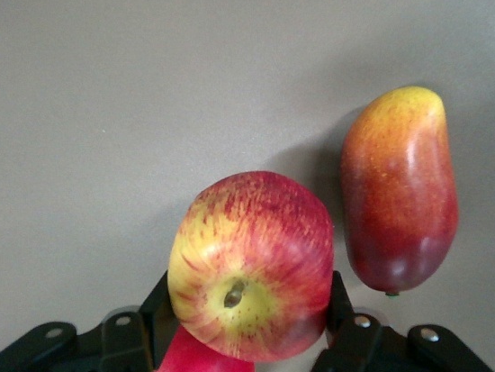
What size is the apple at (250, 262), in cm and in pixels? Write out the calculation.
True size ≈ 7.2 cm
Edges: (239, 359), (262, 171)
Size in the image = √((262 − 239)² + (359 − 171)²) = 189 px
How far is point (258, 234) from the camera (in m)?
0.120
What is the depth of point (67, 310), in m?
0.290
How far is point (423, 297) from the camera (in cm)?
24.4
